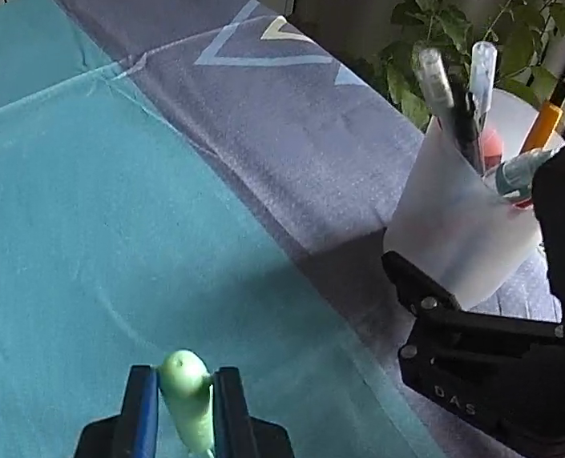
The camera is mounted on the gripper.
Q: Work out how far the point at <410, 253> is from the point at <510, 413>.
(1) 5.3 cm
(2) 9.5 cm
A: 2
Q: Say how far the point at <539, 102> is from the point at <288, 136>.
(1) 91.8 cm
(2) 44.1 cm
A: 2
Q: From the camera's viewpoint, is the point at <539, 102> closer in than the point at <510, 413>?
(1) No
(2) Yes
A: 1
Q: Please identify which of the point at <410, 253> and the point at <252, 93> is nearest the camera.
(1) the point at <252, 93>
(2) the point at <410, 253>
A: 2
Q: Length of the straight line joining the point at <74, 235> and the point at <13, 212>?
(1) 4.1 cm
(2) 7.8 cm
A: 1
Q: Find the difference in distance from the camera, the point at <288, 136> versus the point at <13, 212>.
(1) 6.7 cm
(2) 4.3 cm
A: 1
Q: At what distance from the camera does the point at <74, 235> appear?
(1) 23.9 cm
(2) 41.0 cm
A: 1
